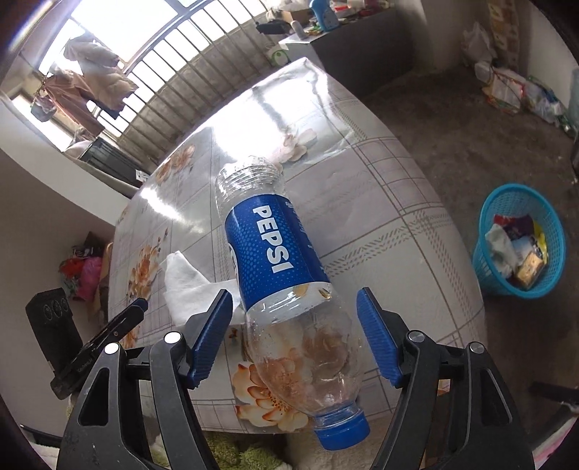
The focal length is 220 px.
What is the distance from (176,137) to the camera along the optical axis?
203.4 cm

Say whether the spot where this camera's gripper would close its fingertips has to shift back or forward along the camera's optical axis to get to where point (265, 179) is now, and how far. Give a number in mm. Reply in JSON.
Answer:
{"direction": "forward", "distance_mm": 21}

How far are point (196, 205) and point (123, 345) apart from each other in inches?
12.46

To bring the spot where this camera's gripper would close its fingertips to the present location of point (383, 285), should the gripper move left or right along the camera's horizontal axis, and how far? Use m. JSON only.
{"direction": "right", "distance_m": 0.063}

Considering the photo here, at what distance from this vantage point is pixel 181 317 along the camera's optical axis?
8.15 inches

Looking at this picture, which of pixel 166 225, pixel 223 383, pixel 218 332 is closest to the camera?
pixel 218 332

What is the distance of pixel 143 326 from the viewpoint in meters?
0.281

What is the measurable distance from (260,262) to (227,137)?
32.9 centimetres

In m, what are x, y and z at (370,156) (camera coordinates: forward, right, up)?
(0.205, 0.074, 0.083)

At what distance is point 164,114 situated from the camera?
175.7 cm

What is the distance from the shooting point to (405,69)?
2.789 ft

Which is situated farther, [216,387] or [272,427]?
[216,387]

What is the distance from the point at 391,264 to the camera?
0.157 metres

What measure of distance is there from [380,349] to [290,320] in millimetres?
41

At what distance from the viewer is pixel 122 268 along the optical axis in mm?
407

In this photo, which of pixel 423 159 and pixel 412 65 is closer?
pixel 423 159

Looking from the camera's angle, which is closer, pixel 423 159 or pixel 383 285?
pixel 383 285

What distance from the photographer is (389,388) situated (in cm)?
11.9

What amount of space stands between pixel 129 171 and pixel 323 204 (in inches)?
72.17

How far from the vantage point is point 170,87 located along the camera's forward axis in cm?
156.2

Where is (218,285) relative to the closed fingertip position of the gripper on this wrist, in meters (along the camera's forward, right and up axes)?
(0.091, -0.083, -0.013)

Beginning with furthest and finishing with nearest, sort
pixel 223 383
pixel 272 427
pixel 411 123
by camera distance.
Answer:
pixel 411 123, pixel 223 383, pixel 272 427

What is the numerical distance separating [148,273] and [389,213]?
37.9cm

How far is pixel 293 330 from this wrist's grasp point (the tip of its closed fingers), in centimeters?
3.7

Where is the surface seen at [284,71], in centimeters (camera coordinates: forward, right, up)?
(37.6, -2.5, 35.5)

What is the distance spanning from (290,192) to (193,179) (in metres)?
0.226

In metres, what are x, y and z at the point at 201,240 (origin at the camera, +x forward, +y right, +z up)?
(0.277, -0.126, -0.003)
